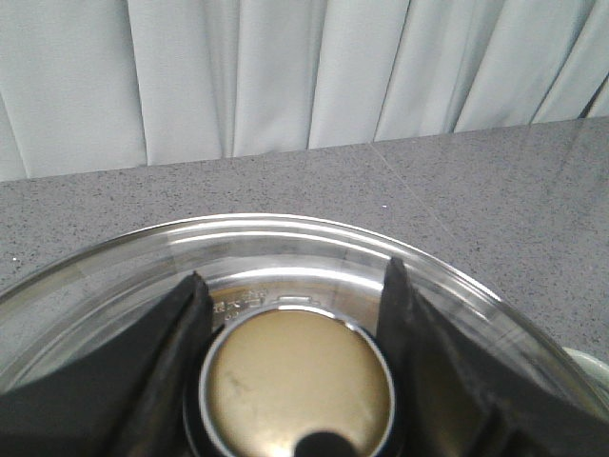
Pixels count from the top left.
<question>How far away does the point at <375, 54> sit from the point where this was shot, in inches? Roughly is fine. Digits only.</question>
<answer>21</answer>
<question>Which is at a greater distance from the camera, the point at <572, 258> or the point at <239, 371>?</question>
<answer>point at <572, 258></answer>
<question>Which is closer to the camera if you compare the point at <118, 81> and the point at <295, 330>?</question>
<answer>point at <295, 330></answer>
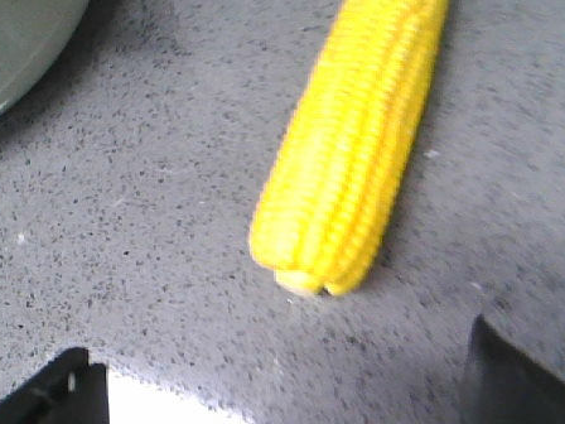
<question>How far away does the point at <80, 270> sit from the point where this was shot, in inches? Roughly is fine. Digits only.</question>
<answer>11</answer>
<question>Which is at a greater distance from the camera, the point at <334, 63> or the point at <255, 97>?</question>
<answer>point at <255, 97></answer>
